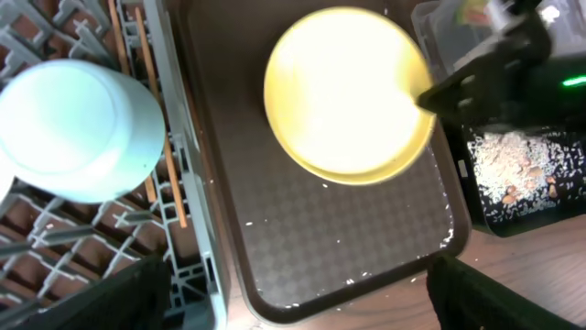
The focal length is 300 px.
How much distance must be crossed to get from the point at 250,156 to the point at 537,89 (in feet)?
0.88

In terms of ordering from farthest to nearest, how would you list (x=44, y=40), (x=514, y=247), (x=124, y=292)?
(x=514, y=247) > (x=44, y=40) > (x=124, y=292)

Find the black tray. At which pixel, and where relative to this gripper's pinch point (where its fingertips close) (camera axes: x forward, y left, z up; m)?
[570, 210], offset (0.334, -0.403, -0.032)

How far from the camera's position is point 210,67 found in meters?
0.34

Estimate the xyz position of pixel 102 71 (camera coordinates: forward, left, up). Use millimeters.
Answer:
(224, 147, 71)

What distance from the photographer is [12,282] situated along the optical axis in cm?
26.4

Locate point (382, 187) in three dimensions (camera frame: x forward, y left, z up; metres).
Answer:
(0.375, -0.109, -0.027)

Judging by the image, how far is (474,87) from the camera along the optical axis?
0.860 feet

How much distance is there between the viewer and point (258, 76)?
0.36m

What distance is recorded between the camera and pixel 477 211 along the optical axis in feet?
1.22

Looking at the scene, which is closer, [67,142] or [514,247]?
[67,142]

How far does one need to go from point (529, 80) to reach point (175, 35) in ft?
1.15

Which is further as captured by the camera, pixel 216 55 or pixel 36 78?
pixel 216 55

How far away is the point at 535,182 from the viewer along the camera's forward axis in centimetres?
43.4

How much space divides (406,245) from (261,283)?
185mm

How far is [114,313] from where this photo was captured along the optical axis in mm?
68

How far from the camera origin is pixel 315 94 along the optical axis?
0.34 meters

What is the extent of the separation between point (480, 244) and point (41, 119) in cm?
49.5
